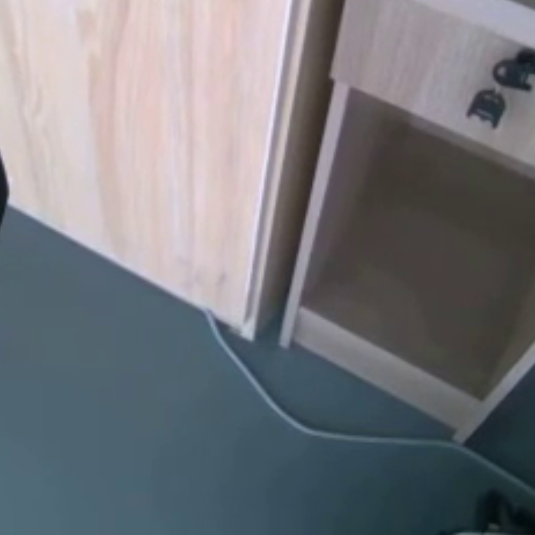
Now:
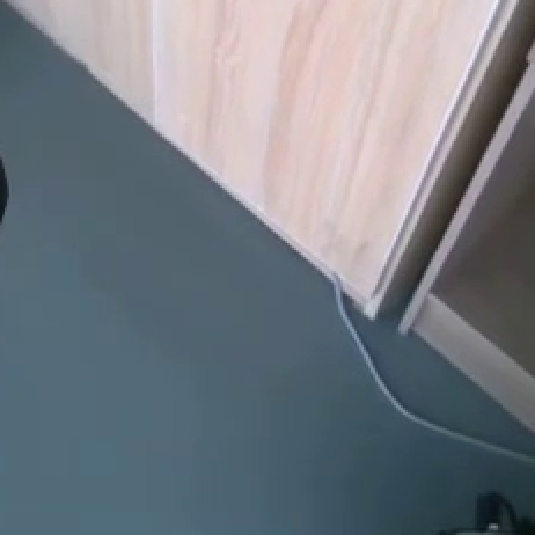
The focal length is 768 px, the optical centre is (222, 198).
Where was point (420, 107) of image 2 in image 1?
[239, 139]
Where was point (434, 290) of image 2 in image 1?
[303, 304]
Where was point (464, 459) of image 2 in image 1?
[367, 462]
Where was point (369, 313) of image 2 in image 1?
[247, 336]
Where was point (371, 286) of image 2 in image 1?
[241, 310]
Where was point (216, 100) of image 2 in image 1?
[38, 159]
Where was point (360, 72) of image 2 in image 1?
[171, 113]
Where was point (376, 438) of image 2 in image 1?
[278, 464]
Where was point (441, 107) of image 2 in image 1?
[259, 136]
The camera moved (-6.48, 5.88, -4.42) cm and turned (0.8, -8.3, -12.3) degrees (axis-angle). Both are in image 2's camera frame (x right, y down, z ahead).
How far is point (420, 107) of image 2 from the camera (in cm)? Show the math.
Same point in image 1: (239, 139)
Lens distortion: small
Without the rotation = (239, 139) rotated by (-0.8, 8.3, 12.3) degrees = (362, 166)
Shift in y = 166 - 107 = 59 px
Pixels from centre = 166 - 198 = -32 px
Depth = (focal length · move down - pixels from centre · move ahead) / shift = (768 · 5.88 - (-32) · (-4.42)) / 59 = (4515.84 - 141.44) / 59 = 4374.4 / 59 = 74.1 cm
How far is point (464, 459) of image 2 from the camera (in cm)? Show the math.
Same point in image 1: (367, 462)
Lens distortion: small
Without the rotation = (367, 462) rotated by (-0.8, 8.3, 12.3) degrees = (422, 521)
Shift in y = 521 - 459 = 62 px
Pixels from centre = 521 - 198 = 323 px
Depth = (focal length · move down - pixels from centre · move ahead) / shift = (768 · 5.88 - 323 · (-4.42)) / 62 = (4515.84 - (-1427.66)) / 62 = 5943.5 / 62 = 95.9 cm
